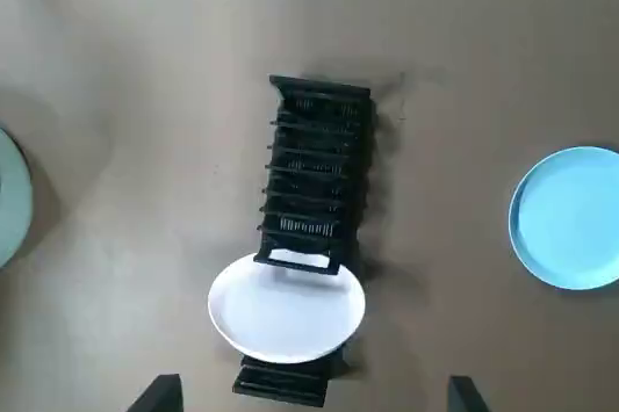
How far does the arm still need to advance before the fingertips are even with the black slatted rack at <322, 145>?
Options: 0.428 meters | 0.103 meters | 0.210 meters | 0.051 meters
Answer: 0.428 meters
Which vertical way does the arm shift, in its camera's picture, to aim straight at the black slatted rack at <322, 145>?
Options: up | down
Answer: up
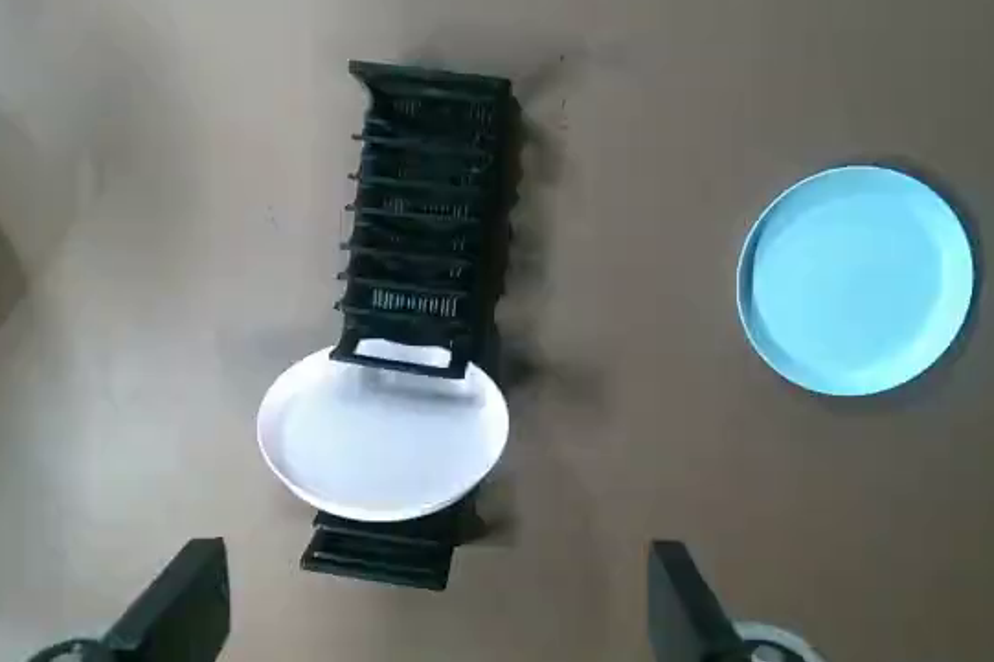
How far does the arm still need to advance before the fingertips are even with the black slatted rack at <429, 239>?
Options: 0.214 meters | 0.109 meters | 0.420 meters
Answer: 0.420 meters
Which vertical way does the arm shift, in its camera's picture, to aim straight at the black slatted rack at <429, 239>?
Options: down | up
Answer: up
